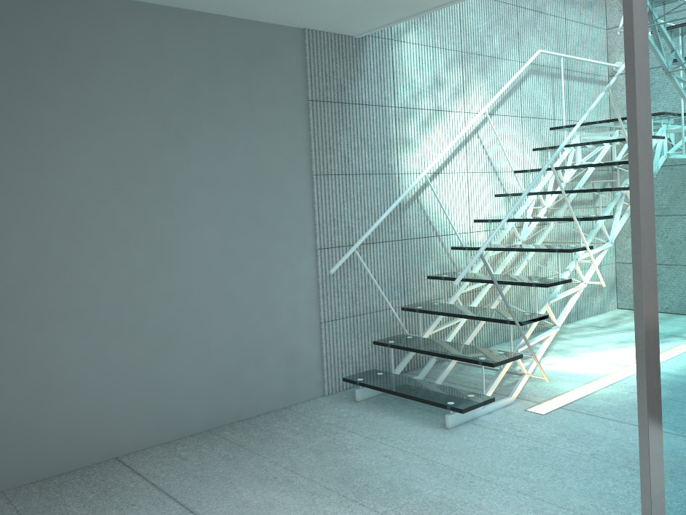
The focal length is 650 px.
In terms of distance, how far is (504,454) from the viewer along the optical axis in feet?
8.69

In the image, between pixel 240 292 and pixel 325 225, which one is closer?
pixel 240 292

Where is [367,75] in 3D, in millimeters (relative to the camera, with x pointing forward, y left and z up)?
(3726, -145, 1062)

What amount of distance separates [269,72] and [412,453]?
1976mm

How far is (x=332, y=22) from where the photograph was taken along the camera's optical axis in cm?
335

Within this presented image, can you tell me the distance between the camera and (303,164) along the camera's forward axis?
3.46 meters

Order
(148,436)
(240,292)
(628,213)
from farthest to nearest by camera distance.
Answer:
(628,213)
(240,292)
(148,436)

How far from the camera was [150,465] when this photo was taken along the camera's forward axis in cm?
276

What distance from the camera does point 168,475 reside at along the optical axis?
2632 mm

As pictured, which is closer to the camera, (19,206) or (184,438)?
(19,206)

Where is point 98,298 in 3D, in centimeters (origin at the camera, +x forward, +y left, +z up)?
(279, 105, -18)

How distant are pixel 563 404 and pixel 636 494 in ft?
3.22

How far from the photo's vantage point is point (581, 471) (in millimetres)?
2453

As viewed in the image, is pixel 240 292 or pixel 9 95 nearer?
pixel 9 95

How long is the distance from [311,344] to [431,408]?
0.72 m

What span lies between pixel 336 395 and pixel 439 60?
219 centimetres

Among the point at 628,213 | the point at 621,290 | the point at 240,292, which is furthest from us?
the point at 621,290

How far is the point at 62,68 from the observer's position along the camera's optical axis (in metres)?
2.65

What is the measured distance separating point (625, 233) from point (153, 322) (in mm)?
4217

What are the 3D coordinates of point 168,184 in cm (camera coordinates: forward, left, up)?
(297, 81, 33)

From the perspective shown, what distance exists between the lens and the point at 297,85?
342cm

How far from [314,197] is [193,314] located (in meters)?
0.92

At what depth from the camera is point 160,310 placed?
297 centimetres
